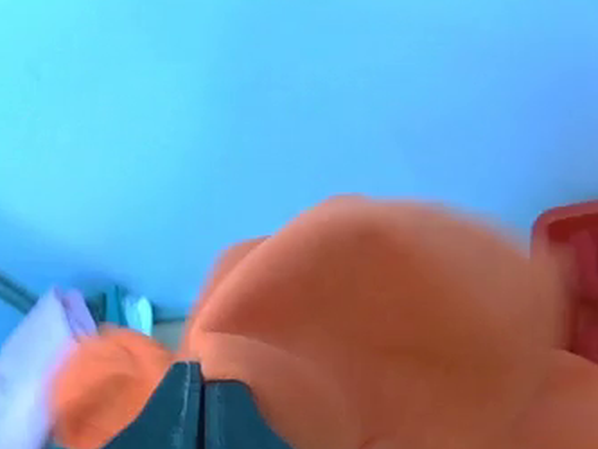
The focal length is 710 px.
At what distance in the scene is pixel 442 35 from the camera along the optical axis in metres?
0.527

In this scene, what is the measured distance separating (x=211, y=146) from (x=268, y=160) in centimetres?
5.6

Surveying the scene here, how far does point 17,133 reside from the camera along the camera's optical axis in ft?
2.305

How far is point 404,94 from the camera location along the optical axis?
58.0cm

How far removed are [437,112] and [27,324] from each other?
1.890 feet

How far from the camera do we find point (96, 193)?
76.9 cm

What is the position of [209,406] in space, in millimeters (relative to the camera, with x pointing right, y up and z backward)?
(-14, -29, -109)

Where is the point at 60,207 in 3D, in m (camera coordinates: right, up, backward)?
(-0.282, 0.021, -0.809)

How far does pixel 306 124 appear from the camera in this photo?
0.626 metres

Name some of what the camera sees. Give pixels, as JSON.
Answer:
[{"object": "orange t-shirt", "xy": [394, 336]}]

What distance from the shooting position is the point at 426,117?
598 mm

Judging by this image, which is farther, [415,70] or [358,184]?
[358,184]

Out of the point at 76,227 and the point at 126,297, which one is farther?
the point at 126,297

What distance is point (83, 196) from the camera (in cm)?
78.1

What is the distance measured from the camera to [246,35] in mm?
555

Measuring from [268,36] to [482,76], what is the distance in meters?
0.162

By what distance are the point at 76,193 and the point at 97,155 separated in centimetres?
8.6
